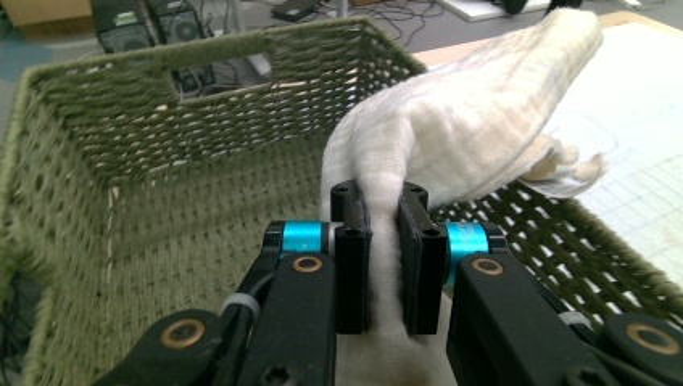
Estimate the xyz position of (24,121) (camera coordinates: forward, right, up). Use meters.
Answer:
(0.207, -0.189, 0.043)

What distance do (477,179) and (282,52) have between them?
0.214m

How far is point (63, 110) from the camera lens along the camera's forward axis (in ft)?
0.833

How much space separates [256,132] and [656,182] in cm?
39.7

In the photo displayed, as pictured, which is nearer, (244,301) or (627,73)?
(244,301)

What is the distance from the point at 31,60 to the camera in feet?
5.571

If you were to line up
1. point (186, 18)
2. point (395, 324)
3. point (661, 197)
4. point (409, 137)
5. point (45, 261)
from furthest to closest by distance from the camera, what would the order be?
point (186, 18) → point (661, 197) → point (45, 261) → point (409, 137) → point (395, 324)

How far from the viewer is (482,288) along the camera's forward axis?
6.4 centimetres

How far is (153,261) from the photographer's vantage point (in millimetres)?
266

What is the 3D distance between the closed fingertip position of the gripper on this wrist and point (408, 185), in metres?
0.016

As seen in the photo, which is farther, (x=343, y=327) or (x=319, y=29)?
(x=319, y=29)

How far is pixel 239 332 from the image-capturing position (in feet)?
0.194

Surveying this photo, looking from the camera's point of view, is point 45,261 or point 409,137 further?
point 45,261

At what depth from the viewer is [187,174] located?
0.325 metres

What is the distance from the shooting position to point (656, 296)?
140 millimetres

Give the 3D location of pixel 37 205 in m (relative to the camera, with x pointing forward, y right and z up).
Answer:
(0.188, -0.165, -0.007)

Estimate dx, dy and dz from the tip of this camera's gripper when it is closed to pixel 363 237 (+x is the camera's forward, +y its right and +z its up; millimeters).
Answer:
(-34, -5, -3)

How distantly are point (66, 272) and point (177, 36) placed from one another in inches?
57.37

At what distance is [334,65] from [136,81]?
16.4 centimetres

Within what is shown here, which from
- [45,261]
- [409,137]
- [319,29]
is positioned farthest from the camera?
[319,29]

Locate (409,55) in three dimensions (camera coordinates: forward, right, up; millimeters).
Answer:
(255, 50, 100)

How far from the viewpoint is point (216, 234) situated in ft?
0.928

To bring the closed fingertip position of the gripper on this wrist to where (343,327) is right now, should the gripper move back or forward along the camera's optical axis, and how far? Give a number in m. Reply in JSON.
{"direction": "back", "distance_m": 0.029}

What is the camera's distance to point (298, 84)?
1.057ft

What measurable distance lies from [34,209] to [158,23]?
4.701ft

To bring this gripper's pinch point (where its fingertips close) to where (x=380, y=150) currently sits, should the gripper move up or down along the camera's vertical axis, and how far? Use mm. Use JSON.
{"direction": "up", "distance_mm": 22}

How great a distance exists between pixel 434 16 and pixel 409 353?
2.468 meters
